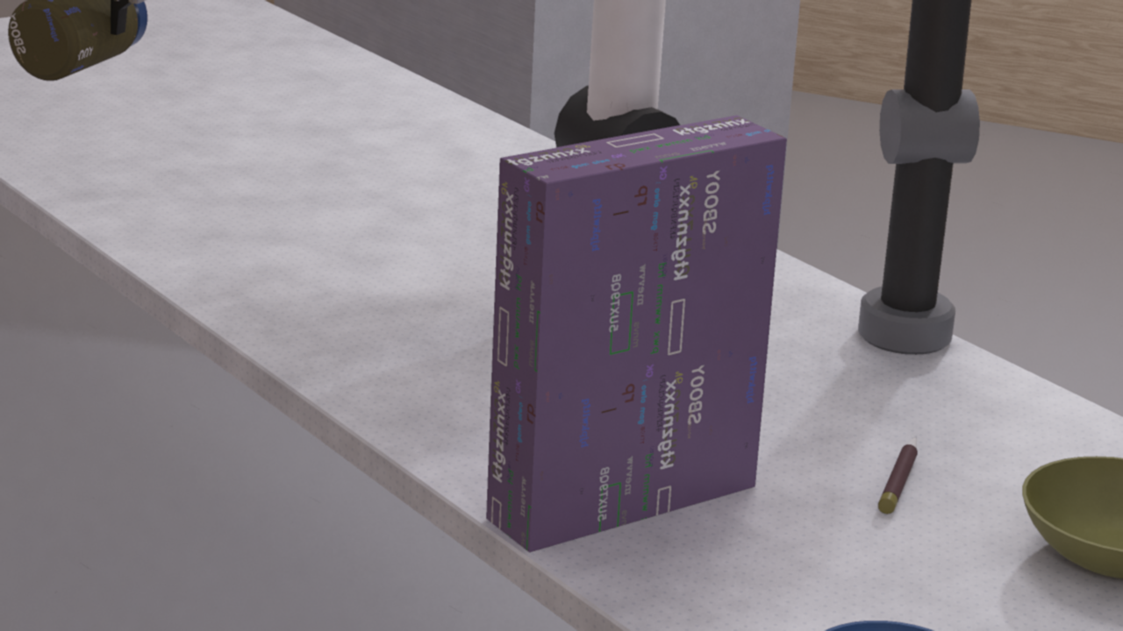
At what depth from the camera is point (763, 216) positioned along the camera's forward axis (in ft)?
5.430

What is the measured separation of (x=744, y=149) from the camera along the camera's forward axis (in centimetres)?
162.0

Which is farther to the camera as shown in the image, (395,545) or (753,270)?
(395,545)

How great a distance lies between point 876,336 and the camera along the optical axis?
2002 mm

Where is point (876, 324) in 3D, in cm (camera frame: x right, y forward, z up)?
(27.7, 199.9, -0.8)

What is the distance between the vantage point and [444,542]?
9.646 feet

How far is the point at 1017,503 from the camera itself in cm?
174.9

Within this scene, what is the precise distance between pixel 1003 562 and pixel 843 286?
0.521 m

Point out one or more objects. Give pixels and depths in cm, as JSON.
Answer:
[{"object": "jar", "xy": [69, 35], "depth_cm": 162.7}, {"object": "box", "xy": [630, 326], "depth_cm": 161.9}]

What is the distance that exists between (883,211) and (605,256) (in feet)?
8.613

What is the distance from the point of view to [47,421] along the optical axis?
320.6 centimetres

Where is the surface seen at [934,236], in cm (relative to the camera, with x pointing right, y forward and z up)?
(32.5, 197.3, 6.9)

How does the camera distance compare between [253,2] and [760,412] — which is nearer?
[760,412]

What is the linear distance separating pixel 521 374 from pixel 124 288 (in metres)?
0.632

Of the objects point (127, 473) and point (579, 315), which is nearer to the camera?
point (579, 315)

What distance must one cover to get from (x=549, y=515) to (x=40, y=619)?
1266mm

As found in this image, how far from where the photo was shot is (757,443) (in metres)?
1.737

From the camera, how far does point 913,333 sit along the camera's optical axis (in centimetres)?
198.7
